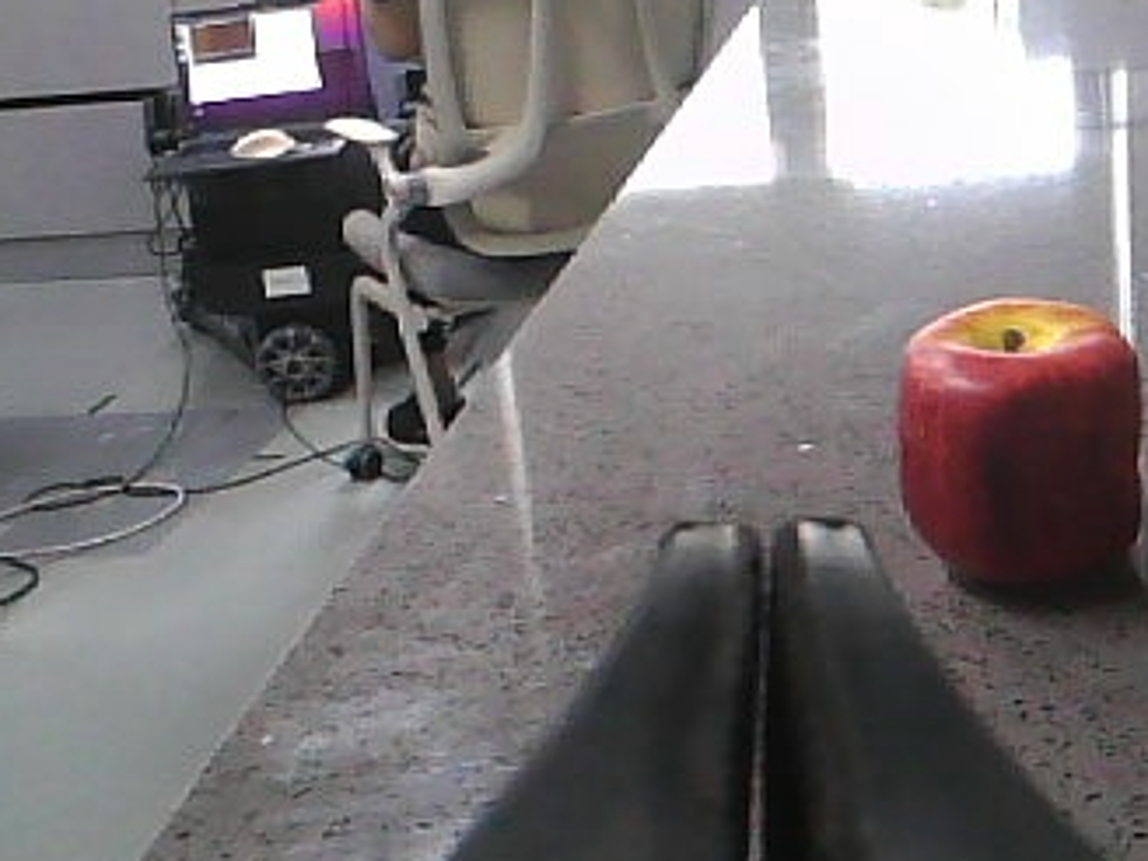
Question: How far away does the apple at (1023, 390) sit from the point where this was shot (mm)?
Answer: approx. 418 mm

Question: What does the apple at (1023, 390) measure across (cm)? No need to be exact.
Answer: approx. 6 cm

